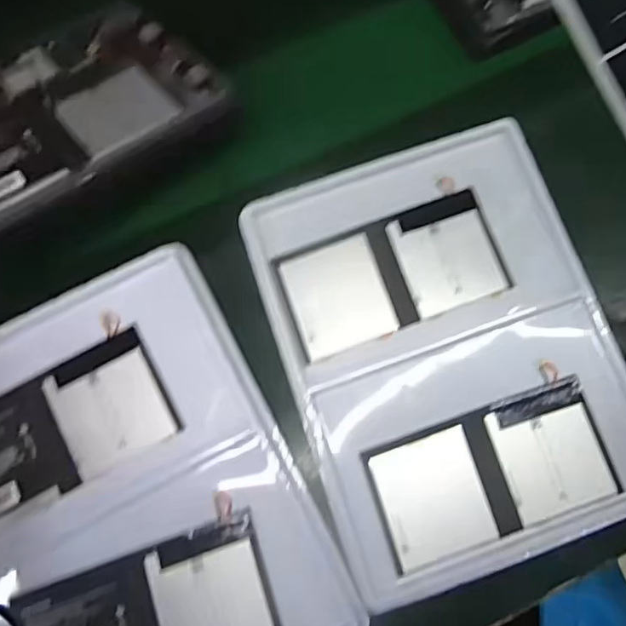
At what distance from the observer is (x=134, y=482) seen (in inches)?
16.81

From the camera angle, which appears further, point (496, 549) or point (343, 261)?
point (343, 261)

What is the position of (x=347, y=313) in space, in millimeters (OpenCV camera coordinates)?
(29, 0, 436)

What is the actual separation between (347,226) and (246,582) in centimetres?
27.5

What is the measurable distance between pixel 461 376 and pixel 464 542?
0.119 metres

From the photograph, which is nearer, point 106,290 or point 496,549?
point 496,549

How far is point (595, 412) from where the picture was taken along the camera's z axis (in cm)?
38.4

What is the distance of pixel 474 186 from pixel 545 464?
0.227m

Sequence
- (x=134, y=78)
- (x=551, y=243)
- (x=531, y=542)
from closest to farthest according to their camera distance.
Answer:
(x=531, y=542) < (x=551, y=243) < (x=134, y=78)

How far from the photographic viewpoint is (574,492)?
0.375m

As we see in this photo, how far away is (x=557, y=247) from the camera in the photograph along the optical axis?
0.417m

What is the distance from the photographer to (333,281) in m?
0.444

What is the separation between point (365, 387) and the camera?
41.8 cm

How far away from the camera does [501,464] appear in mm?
389

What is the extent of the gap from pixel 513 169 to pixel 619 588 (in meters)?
0.451

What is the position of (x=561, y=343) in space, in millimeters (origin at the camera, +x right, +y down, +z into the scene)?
(192, 24, 399)

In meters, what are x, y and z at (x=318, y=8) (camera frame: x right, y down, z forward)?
(0.009, -0.284, 0.526)

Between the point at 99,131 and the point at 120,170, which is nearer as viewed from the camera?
the point at 99,131

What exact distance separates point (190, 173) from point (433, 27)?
0.265 meters

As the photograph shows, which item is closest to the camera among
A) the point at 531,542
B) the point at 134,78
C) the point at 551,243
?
the point at 531,542

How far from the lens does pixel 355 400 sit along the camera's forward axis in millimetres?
417

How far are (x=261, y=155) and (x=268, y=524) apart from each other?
0.334 metres

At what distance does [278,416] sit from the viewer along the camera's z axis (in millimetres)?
436
